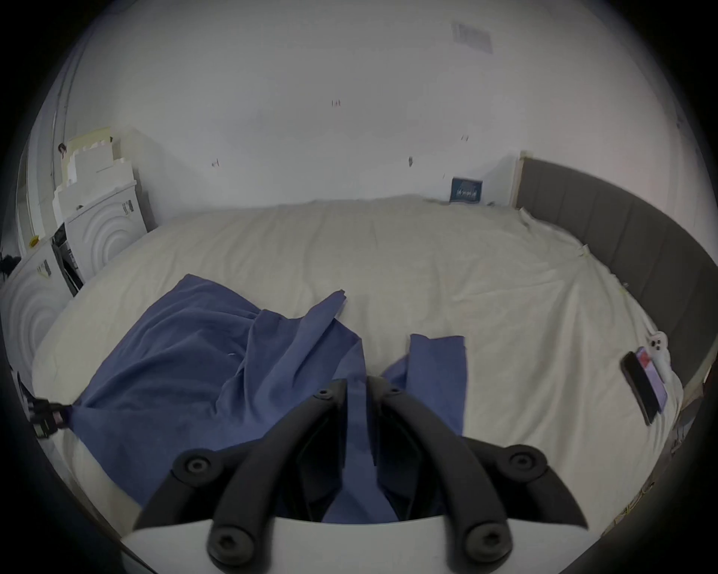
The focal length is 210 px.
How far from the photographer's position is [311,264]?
410 millimetres

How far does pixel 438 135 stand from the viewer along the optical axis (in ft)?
2.558

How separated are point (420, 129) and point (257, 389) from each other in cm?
108.3

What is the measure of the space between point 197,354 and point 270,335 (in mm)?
111

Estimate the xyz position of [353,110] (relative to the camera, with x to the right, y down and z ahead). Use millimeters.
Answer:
(-26, -778, 722)

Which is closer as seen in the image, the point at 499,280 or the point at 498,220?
the point at 499,280

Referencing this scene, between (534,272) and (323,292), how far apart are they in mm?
454

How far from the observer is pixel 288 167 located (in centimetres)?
86.4

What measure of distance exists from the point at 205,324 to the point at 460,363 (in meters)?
0.348

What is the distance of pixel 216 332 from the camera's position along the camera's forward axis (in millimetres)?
254

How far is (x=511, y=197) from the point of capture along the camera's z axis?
0.894m

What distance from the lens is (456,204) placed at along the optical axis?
856 mm

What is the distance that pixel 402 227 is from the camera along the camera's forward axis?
56.9 centimetres

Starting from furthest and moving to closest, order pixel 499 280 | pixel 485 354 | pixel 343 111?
1. pixel 343 111
2. pixel 499 280
3. pixel 485 354

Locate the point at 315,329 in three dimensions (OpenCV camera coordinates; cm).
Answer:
(-5.3, 5.1, 25.1)

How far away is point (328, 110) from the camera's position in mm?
717

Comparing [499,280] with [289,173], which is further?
[289,173]

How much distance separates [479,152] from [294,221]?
37.02 inches

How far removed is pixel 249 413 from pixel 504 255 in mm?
565

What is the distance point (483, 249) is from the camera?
45.9 cm

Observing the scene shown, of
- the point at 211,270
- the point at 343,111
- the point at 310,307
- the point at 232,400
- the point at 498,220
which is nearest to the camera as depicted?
the point at 232,400

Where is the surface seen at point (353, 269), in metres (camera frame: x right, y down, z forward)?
(-0.010, -0.033, 0.392)

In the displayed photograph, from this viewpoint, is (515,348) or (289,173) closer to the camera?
(515,348)
